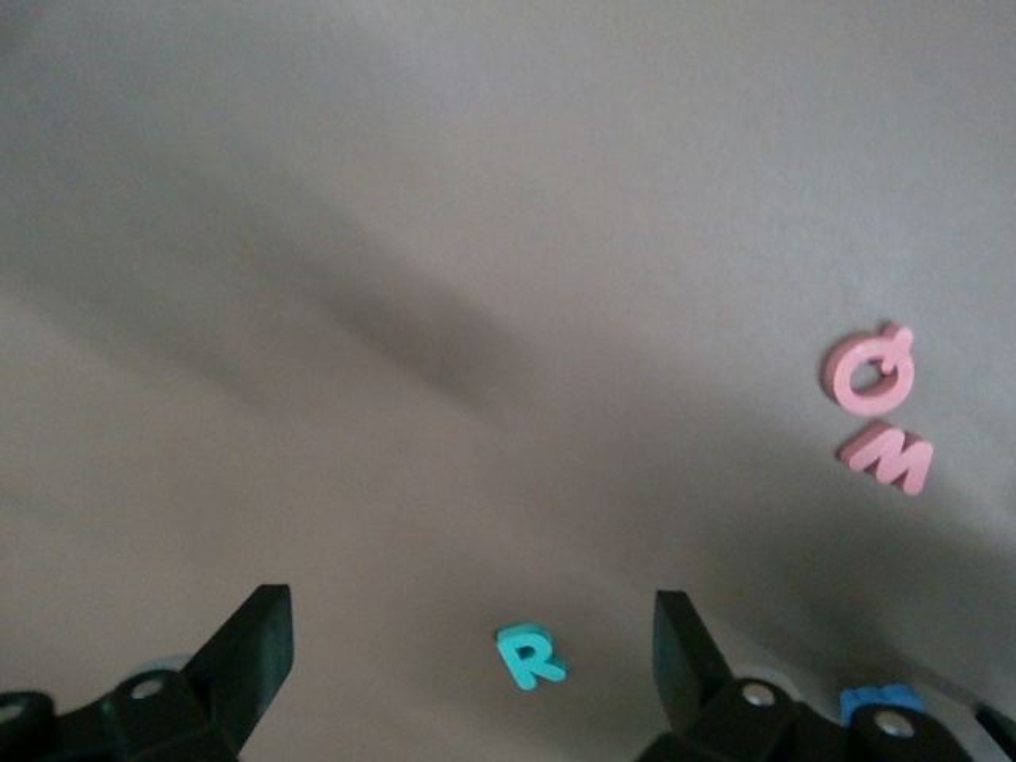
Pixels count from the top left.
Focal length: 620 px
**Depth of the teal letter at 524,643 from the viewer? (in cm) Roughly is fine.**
~30 centimetres.

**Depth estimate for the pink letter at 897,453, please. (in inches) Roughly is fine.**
~10 inches.

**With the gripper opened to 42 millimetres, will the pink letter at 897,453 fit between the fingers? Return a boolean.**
True

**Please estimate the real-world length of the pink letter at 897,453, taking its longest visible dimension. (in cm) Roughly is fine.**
~3 centimetres.

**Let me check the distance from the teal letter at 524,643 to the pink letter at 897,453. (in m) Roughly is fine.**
~0.19 metres.

